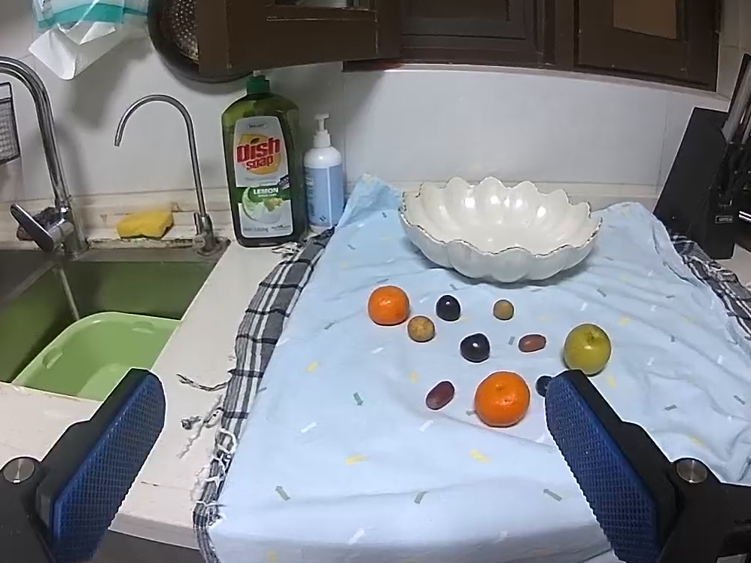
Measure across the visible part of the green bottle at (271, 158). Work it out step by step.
Physical span ≈ 10.7 cm
Edge pixels: (226, 163), (300, 156)
Apparent span = √((300 - 226)² + (163 - 156)²) = 74 px
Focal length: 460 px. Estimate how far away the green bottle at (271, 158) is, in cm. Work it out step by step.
Distance from the camera = focal length · physical span / apparent span = 460 · 10.7 / 74 = 66.5 cm
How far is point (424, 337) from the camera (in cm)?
45.9
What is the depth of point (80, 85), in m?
0.70
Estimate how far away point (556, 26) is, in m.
0.70
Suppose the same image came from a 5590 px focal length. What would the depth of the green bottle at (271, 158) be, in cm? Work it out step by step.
Distance from the camera = focal length · physical span / apparent span = 5590 · 10.7 / 74 = 808.3 cm
